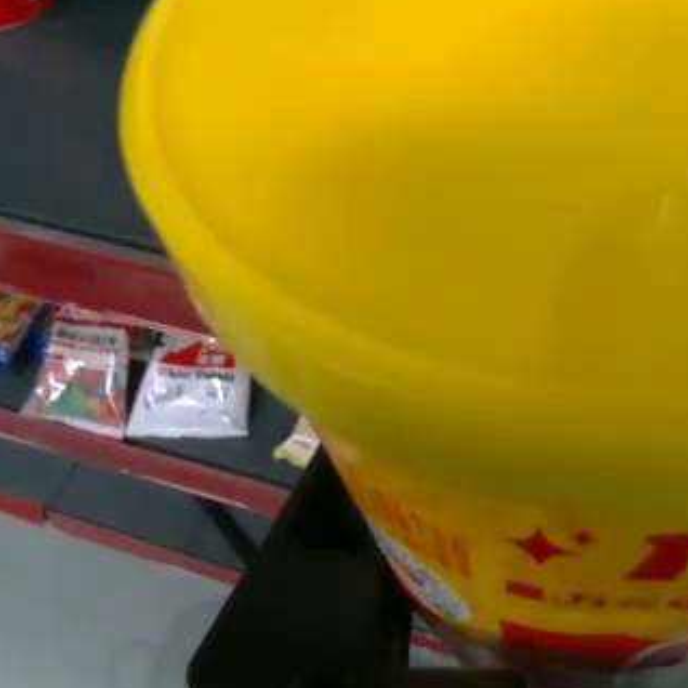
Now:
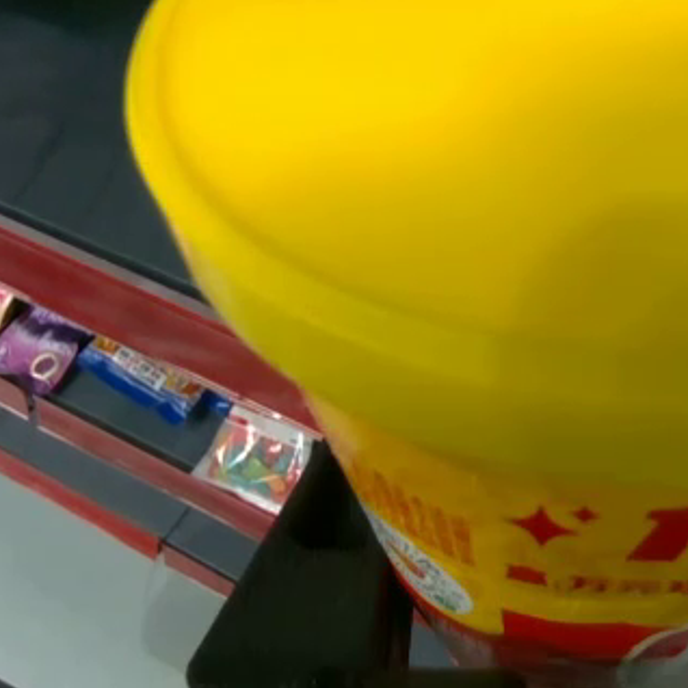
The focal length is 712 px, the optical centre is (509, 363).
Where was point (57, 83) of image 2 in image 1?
out of view
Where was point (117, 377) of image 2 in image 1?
out of view
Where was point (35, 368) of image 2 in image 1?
out of view
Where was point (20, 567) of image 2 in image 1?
out of view
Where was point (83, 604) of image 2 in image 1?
out of view
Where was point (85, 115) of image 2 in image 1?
out of view
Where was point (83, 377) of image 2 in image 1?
out of view
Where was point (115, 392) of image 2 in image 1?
out of view
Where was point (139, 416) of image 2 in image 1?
out of view
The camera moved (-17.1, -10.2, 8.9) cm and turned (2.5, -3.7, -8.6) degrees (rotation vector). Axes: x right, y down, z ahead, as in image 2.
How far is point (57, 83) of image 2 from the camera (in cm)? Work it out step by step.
Match in image 1: out of view, so can't triangulate
Depth: about 43.8 cm
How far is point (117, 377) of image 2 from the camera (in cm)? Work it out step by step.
Match in image 1: out of view, so can't triangulate
Depth: about 77.3 cm
